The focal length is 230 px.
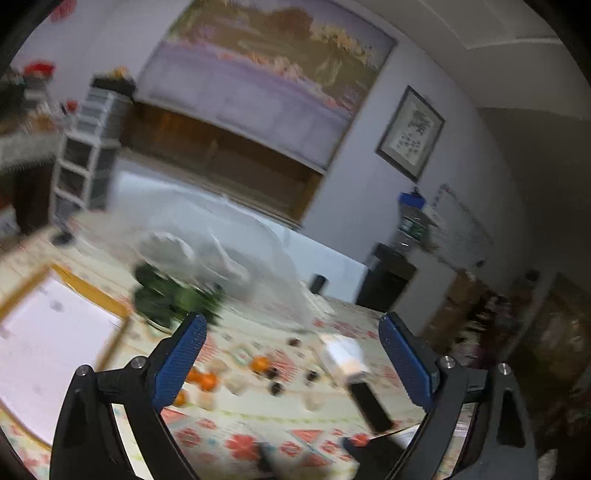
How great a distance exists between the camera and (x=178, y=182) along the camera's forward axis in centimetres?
133.3

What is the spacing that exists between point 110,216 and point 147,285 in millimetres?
246

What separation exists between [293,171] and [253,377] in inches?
55.72

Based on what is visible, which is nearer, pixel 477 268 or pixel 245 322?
pixel 245 322

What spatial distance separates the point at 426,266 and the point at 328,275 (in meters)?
1.477

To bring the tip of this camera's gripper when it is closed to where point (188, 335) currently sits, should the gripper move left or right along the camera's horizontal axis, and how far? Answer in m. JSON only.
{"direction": "left", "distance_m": 0.048}

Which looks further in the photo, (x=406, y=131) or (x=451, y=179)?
(x=451, y=179)

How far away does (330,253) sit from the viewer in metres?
1.136

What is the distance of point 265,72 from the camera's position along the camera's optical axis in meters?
1.125

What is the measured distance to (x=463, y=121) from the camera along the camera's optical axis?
4.854 ft

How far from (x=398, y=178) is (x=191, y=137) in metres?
1.587

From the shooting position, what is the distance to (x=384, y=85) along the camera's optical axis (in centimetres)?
127.5

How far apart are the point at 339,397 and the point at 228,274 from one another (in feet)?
1.359

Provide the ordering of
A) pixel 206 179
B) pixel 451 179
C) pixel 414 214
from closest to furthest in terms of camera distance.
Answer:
pixel 206 179 → pixel 414 214 → pixel 451 179

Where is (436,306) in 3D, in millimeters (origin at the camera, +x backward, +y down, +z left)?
(-2341, 692, -1762)

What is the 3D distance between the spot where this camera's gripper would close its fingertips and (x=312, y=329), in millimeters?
551

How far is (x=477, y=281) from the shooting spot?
6.532ft

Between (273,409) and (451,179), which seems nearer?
(273,409)

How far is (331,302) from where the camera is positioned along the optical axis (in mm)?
879

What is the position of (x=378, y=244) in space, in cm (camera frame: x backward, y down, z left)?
(-178.8, -5.2, -70.8)

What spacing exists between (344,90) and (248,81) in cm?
65.3

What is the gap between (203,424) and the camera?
251mm

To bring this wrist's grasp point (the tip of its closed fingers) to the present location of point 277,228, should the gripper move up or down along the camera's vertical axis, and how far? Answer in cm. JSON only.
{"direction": "up", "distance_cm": 13.9}

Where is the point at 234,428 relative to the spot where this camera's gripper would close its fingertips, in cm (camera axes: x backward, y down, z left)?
(-14.0, 24.7, 9.2)

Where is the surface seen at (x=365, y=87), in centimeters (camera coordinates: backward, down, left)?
(-126.5, -117.6, -52.1)

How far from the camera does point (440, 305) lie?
7.726ft

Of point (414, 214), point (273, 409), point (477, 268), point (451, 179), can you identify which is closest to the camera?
point (273, 409)
